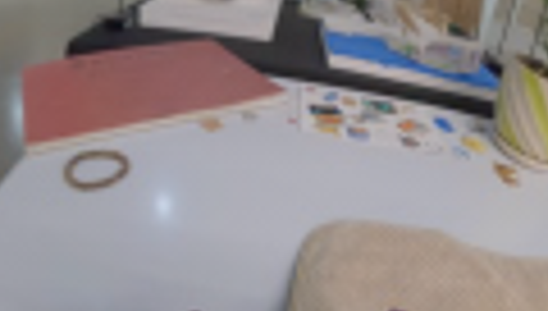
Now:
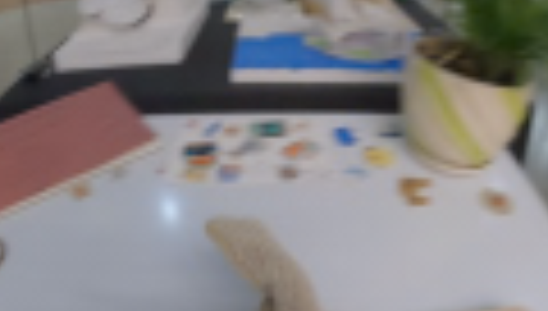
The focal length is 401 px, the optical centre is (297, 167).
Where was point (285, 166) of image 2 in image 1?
[404, 137]
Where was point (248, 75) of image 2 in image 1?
[344, 62]
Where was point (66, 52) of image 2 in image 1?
[152, 8]
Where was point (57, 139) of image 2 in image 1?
[171, 76]
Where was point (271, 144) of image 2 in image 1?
[386, 118]
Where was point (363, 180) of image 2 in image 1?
[467, 159]
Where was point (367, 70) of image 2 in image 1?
[445, 79]
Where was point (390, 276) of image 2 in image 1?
[506, 230]
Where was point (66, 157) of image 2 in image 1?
[188, 92]
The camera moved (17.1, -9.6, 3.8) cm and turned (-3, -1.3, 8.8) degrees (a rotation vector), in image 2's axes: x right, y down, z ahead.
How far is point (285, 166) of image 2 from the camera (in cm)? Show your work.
Same point in image 1: (404, 137)
Lens distortion: small
With the camera's turn undone = (404, 137) rotated by (3, 1.3, -8.8) degrees = (407, 99)
Shift in x = 407 − 285 = 122 px
Pixels from centre = 407 − 297 = 110 px
Depth = (focal length × move right − pixels from centre × move ahead) ÷ shift = (401 × 17.1 − 110 × 3.8) ÷ 122 = (6857.1 − 418) ÷ 122 = 6439.1 ÷ 122 = 52.8 cm
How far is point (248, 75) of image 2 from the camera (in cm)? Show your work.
Same point in image 1: (344, 62)
Lens distortion: small
With the camera's turn undone = (344, 62) rotated by (3, 1.3, -8.8) degrees = (335, 32)
Shift in x = 335 − 248 = 87 px
Pixels from centre = 335 − 297 = 38 px
Depth = (focal length × move right − pixels from centre × move ahead) ÷ shift = (401 × 17.1 − 38 × 3.8) ÷ 87 = (6857.1 − 144.4) ÷ 87 = 6712.7 ÷ 87 = 77.2 cm
